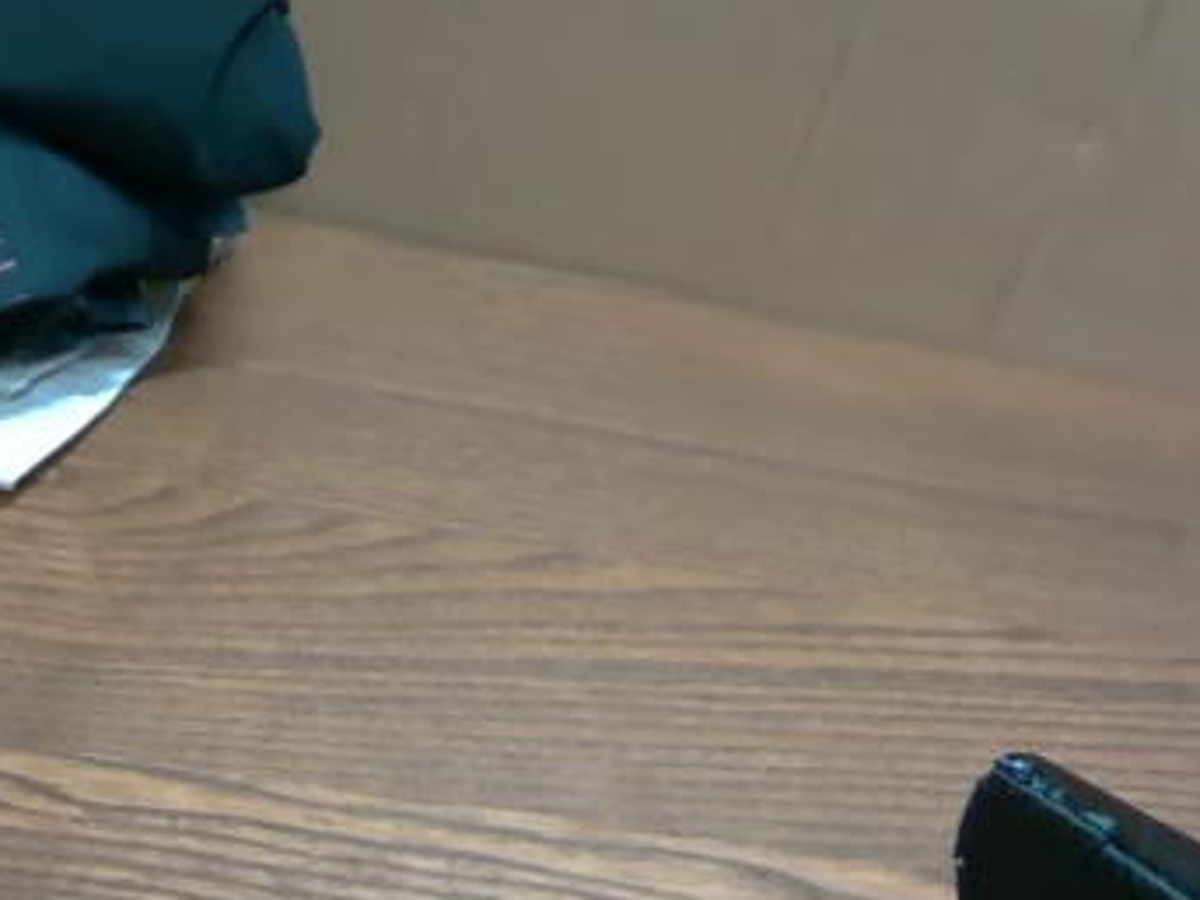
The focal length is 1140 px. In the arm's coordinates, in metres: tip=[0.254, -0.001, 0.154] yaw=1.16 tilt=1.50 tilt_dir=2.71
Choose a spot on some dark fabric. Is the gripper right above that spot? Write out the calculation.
Dark fabric: pixel (92, 26)
Going straight down, the gripper lands: below the picture
Error right in the picture ≈ -0.109 m
Error up in the picture ≈ 0.323 m
Picture right, in the arm's axes = (cos(yaw), sin(yaw)) = (cos(1.16), sin(1.16)) = (0.399, 0.917)
Picture up, in the arm's axes = (-sin(yaw), cos(yaw)) = (-0.917, 0.399)
Move = error right · picture right + error up · picture up = -0.109 · (0.399, 0.917) + 0.323 · (-0.917, 0.399) = (-0.340, 0.029) m
Target = tip + move = (0.254, -0.001) + (-0.340, 0.029) = (-0.086, 0.028) m
Distance to move = √((-0.340)² + 0.029²) = 0.341 m
Lined up (within 0.02 m)? 0.341 ≥ 0.02, so no
